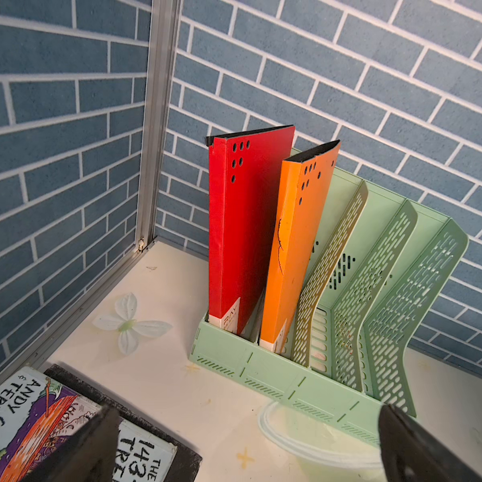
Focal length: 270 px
what's the in-plane offset to the book at (247, 156) from the tool tip's line
(in meters)
Answer: left by 0.001 m, up by 0.046 m
In the direction the gripper is pointing, how far off is the book at (247, 156), in meters?
Answer: 0.257 m
